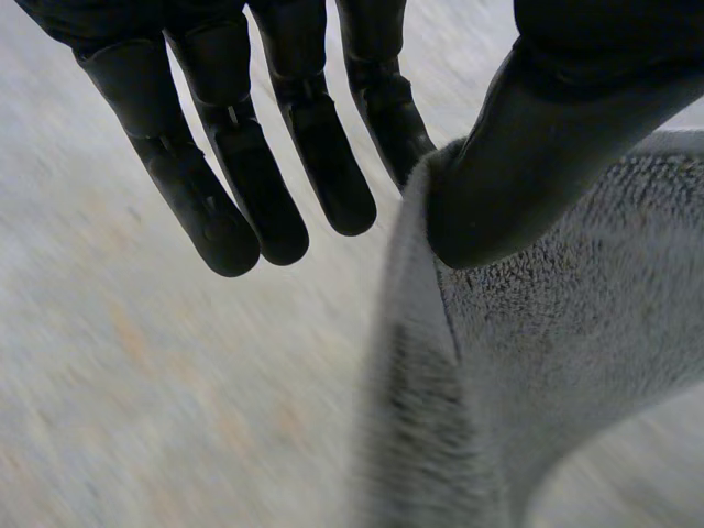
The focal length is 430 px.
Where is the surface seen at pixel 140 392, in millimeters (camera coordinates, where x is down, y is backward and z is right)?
(138, -476, -236)

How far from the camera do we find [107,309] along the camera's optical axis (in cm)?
50.8

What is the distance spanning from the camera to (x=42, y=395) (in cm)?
46.3

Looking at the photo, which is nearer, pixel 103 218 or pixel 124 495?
pixel 124 495

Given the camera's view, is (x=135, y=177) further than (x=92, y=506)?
Yes

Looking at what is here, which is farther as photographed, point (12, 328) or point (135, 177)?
point (135, 177)

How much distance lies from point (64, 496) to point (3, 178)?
1.337 feet

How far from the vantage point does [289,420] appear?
0.481 meters

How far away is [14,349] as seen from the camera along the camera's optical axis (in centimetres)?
47.9

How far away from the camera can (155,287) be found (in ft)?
1.725

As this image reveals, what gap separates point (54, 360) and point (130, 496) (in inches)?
6.85

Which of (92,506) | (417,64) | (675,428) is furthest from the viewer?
(417,64)

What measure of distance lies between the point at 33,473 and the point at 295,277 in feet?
1.111

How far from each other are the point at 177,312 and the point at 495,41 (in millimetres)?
721

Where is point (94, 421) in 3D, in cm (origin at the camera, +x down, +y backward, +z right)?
(16.5, -45.8, -27.7)

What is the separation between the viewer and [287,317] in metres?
0.528

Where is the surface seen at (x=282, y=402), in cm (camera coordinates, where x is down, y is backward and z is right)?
(15.2, -48.8, -8.0)

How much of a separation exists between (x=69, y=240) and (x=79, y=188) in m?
0.077

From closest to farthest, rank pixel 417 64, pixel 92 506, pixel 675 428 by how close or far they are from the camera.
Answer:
1. pixel 92 506
2. pixel 675 428
3. pixel 417 64

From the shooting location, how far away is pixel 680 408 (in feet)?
1.762

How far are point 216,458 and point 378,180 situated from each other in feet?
1.361

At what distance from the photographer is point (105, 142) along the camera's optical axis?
601 mm

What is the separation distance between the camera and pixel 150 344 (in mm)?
497
